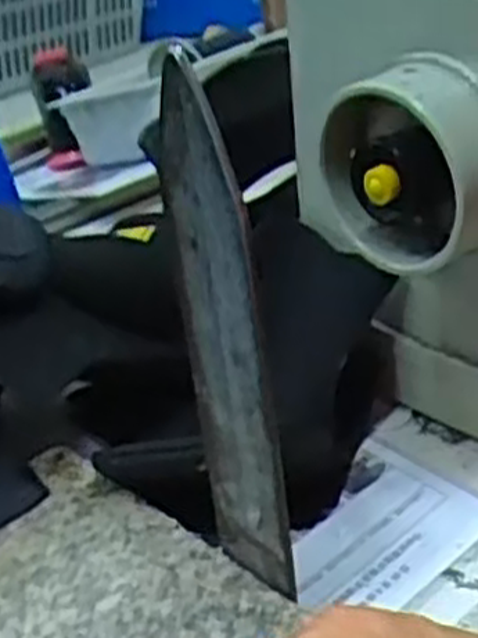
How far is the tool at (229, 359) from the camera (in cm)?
36.6
